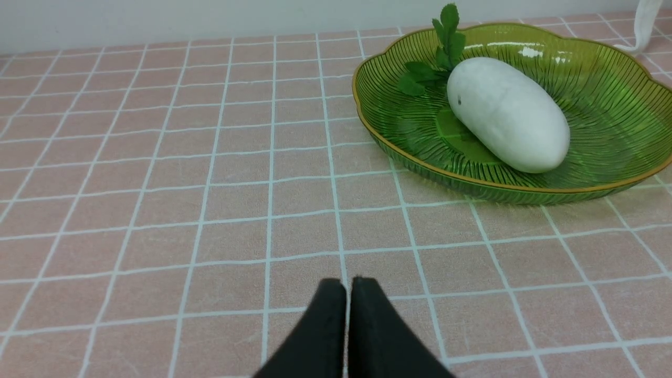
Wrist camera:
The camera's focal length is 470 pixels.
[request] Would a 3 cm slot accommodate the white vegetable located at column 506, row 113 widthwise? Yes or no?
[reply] No
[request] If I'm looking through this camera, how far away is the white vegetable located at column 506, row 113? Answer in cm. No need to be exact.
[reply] Around 34 cm
